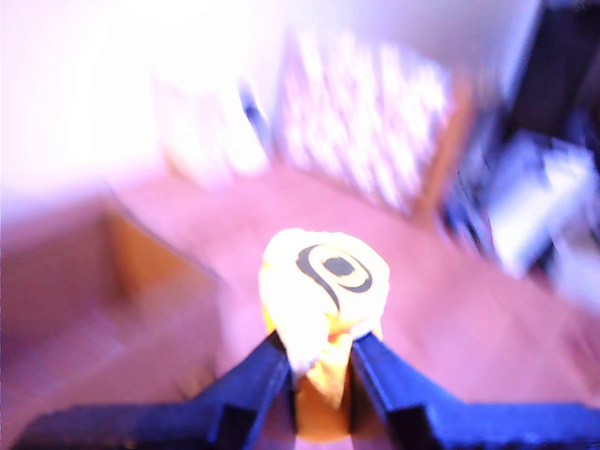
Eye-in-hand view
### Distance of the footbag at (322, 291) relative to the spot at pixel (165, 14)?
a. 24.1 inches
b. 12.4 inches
a. 24.1 inches

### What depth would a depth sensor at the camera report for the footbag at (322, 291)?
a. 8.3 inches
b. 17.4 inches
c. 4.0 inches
c. 4.0 inches

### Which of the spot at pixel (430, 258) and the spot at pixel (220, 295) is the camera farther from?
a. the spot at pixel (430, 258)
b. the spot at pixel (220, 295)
a. the spot at pixel (430, 258)

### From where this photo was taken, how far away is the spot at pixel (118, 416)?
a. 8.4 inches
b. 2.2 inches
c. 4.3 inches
b. 2.2 inches

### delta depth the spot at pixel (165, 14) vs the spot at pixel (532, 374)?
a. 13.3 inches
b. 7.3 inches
b. 7.3 inches

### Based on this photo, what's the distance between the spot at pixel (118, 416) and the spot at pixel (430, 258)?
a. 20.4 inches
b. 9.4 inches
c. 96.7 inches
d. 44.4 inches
a. 20.4 inches

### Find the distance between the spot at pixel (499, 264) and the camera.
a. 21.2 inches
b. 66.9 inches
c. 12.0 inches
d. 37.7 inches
a. 21.2 inches

